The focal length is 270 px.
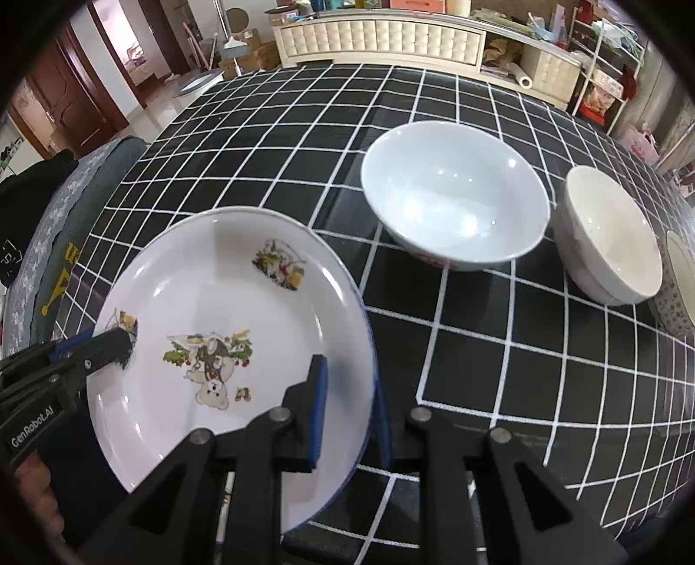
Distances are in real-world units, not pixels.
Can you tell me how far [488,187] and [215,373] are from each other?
0.672 ft

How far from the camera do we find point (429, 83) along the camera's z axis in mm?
261

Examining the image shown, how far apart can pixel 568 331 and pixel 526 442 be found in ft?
0.264

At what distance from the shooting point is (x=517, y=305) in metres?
0.148

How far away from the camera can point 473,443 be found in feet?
0.214

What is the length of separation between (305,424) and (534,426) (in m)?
0.140

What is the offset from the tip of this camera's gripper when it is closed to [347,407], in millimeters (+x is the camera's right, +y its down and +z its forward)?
(-1, 9, -29)

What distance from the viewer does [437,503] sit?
0.141 feet

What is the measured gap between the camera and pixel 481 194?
0.153 metres

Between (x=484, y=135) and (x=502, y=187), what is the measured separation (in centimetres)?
3.9

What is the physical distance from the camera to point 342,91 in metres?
0.264

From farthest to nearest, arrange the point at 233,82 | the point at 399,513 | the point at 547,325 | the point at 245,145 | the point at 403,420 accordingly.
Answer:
the point at 233,82, the point at 245,145, the point at 547,325, the point at 399,513, the point at 403,420

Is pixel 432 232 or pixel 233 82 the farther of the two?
pixel 233 82

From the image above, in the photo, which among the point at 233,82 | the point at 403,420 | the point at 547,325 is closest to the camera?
the point at 403,420

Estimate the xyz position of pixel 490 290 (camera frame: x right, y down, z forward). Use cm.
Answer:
(9.1, -0.3, 15.4)

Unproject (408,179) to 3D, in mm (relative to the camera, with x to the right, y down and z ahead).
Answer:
(39, -74, 155)

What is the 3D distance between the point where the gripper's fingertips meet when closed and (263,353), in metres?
0.046

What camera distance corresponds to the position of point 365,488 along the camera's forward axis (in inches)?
4.68

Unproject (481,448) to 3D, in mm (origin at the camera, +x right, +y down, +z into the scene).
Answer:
(40, 46, 63)

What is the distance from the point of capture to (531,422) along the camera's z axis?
12.0 centimetres

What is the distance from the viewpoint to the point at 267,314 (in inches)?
5.50

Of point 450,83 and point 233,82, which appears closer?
point 450,83

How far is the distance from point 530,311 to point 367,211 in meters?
0.134

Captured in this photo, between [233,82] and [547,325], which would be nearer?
[547,325]

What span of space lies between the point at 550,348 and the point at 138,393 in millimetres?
267

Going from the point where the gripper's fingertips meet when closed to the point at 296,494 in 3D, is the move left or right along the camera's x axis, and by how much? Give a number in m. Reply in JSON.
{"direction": "left", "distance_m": 0.023}

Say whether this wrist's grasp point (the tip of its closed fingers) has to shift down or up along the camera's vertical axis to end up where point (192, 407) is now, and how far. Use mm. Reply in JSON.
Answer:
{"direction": "down", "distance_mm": 28}
